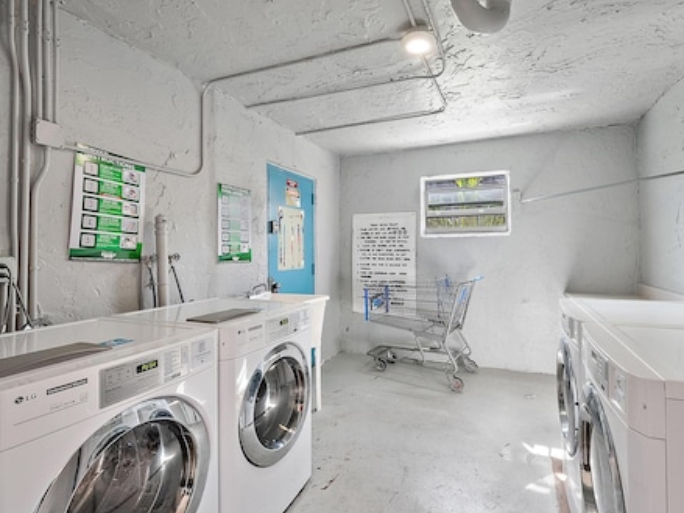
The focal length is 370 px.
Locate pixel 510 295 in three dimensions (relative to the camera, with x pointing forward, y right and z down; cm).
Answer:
(334, 158, 36)

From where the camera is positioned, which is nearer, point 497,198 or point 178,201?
point 178,201

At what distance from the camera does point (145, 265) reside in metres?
1.94

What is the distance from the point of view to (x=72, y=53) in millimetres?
1653

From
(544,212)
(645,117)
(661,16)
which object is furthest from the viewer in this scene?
(544,212)

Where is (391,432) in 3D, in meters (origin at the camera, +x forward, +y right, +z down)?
(2.29, 0.32, 1.11)

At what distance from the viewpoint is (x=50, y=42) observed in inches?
61.4

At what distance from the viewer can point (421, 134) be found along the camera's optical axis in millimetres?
3248

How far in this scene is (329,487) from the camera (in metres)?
1.80

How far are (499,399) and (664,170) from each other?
1.96 metres

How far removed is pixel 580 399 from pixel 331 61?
6.44 feet

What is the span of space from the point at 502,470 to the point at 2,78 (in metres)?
2.80

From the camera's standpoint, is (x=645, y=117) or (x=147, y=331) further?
(x=645, y=117)

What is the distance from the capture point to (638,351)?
93 centimetres

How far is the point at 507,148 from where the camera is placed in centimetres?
334

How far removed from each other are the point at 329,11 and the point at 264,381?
163cm

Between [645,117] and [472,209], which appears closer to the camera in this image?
[645,117]

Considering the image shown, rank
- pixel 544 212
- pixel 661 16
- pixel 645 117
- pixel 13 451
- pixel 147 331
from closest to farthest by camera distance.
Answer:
pixel 13 451, pixel 147 331, pixel 661 16, pixel 645 117, pixel 544 212

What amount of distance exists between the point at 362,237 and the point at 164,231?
2.28m

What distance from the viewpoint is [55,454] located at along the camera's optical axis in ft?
2.71

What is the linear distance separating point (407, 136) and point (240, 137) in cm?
149

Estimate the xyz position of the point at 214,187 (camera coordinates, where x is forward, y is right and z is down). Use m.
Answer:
(2.36, -0.79, -0.43)

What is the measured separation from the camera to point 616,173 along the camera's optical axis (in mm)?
2989
